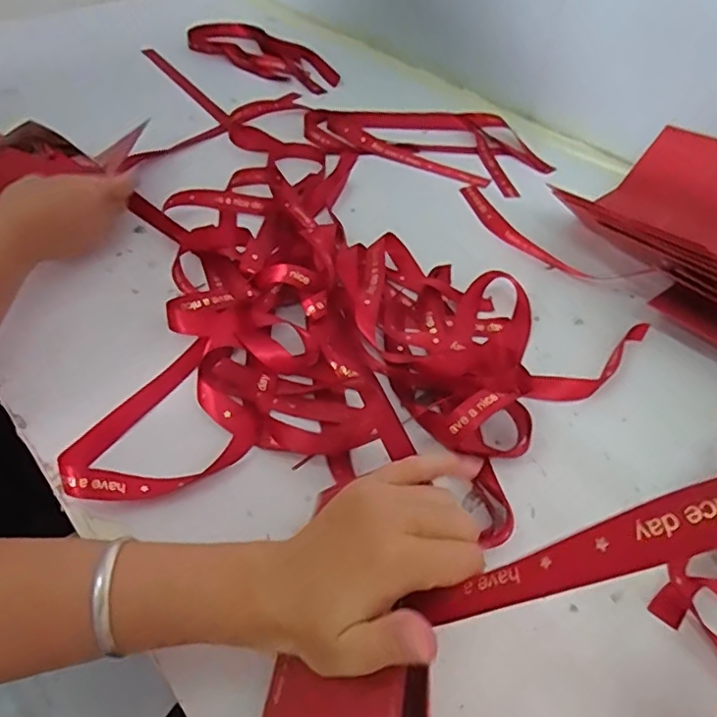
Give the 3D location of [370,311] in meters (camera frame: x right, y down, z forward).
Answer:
(0.010, -0.038, 0.467)

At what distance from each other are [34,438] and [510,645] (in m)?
0.34

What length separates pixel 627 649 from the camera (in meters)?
0.33

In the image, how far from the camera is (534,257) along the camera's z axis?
22.41 inches

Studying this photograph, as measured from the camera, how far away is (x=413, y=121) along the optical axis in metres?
0.74

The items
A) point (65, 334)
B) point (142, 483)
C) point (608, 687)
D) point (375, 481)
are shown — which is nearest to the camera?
point (375, 481)

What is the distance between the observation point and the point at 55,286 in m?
0.52

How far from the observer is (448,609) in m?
0.24

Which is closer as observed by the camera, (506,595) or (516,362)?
(506,595)

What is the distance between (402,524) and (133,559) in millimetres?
134

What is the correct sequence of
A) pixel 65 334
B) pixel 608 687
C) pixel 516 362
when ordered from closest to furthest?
pixel 608 687 → pixel 516 362 → pixel 65 334

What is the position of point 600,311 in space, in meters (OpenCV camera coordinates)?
(0.221, -0.043, 0.522)

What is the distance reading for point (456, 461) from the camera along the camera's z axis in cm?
28.8

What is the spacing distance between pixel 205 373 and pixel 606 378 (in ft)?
1.03

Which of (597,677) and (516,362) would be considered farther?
(516,362)

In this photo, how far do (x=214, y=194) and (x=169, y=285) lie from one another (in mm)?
134

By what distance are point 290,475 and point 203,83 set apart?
2.246ft

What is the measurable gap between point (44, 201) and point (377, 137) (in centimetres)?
41.5

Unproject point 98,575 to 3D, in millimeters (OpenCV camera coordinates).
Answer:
(-125, 104, 275)

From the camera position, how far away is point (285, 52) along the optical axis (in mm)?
845

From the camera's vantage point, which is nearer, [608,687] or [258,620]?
[258,620]

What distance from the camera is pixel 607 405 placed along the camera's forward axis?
440 millimetres

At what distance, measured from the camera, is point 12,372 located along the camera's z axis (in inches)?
17.74
